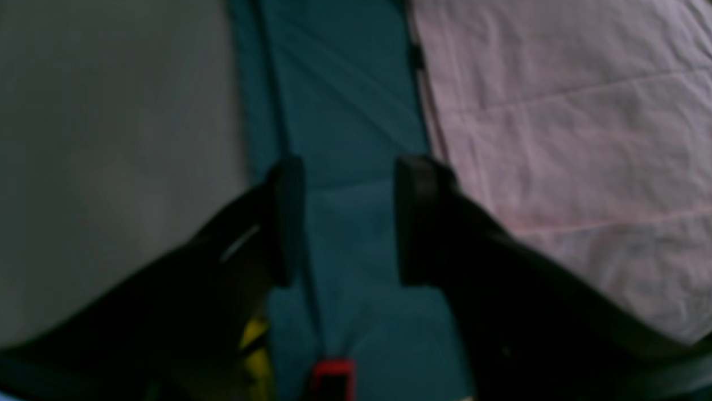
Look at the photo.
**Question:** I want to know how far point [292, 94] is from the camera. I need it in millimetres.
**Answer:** Roughly 236 mm from the viewpoint.

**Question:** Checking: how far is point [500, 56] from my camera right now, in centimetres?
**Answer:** The camera is 24.6 cm from point [500, 56].

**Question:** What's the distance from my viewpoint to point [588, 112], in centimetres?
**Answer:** Estimated at 24.8 cm.

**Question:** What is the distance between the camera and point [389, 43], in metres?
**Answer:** 0.242 m.

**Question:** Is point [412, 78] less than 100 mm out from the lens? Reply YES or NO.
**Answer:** NO

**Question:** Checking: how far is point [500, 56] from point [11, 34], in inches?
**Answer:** The distance is about 14.7 in.

